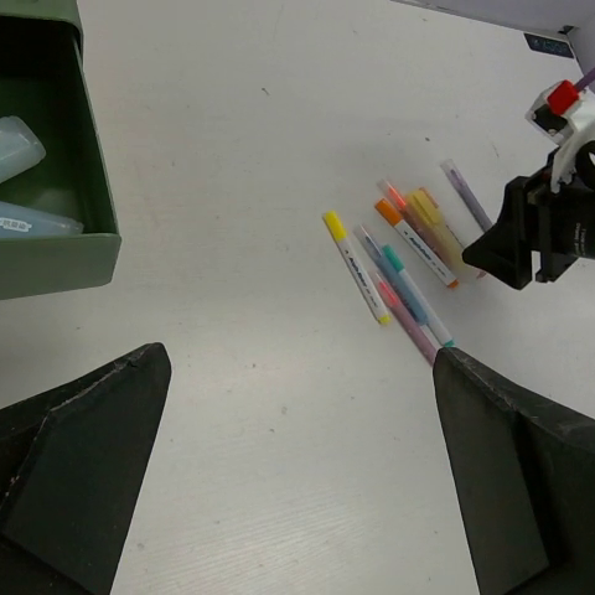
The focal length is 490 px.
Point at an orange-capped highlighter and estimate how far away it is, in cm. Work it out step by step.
Pixel: (388, 211)
Edges: (378, 201), (456, 286)
Apparent span = √((456 - 378)² + (286 - 201)²) = 115 px
Actual span ≈ 12.4 cm
Depth = focal length × actual span / apparent span = 490 × 12.4 / 115 = 52.8 cm
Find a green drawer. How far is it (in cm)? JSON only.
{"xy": [5, 58], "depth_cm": 23.6}
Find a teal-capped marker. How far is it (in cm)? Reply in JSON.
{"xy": [438, 327], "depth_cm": 49.4}
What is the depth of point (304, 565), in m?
0.376
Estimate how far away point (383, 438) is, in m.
0.439
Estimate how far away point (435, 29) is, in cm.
66.5
